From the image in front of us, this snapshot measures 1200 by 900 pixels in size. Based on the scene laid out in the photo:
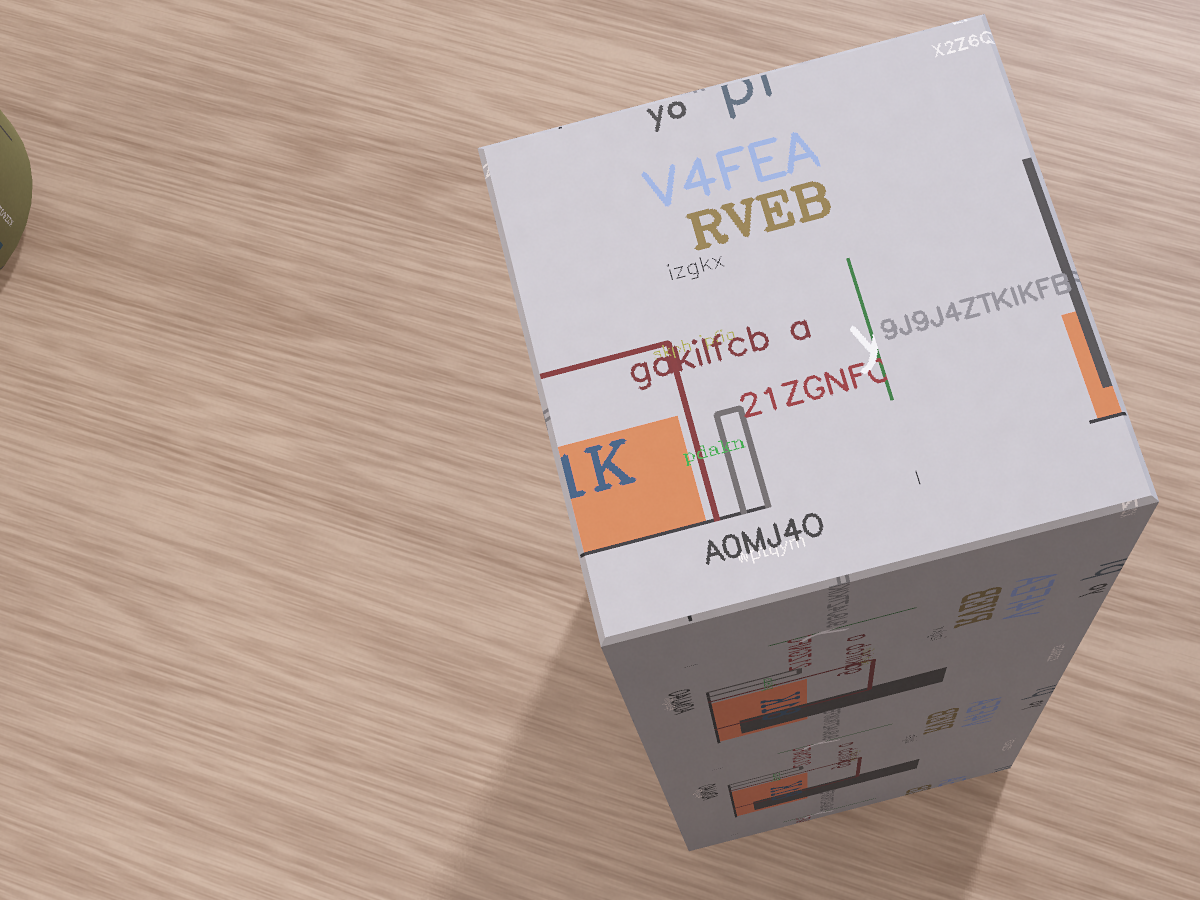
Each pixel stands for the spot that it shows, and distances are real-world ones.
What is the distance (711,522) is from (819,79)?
6.2 centimetres

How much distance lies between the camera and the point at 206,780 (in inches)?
16.82

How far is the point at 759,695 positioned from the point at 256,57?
263 millimetres

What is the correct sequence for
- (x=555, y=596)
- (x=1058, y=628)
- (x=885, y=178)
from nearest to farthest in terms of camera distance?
(x=885, y=178) < (x=1058, y=628) < (x=555, y=596)

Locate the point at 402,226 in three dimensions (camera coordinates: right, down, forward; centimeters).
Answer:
(-4.7, -5.3, 46.6)

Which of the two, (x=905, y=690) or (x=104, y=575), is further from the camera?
(x=104, y=575)

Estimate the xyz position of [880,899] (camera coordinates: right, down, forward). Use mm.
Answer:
(57, 92, 405)

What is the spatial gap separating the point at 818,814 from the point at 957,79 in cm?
19.4

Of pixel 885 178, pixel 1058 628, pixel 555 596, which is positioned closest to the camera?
pixel 885 178

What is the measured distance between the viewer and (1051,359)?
0.795ft

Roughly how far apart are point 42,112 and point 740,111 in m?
0.279

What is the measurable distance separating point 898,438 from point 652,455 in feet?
0.099

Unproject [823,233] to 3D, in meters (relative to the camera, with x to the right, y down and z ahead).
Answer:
(0.028, -0.027, 0.251)

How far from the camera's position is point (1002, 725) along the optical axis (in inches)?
14.11

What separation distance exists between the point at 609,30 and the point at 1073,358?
258mm

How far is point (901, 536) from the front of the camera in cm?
23.7

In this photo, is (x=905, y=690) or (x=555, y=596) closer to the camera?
(x=905, y=690)

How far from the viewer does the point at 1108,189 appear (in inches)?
17.75

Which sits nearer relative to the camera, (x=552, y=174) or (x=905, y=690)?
(x=552, y=174)

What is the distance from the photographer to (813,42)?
0.471 metres

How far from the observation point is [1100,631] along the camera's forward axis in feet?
1.373

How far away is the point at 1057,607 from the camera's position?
277mm

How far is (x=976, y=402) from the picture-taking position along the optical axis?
24.1 cm
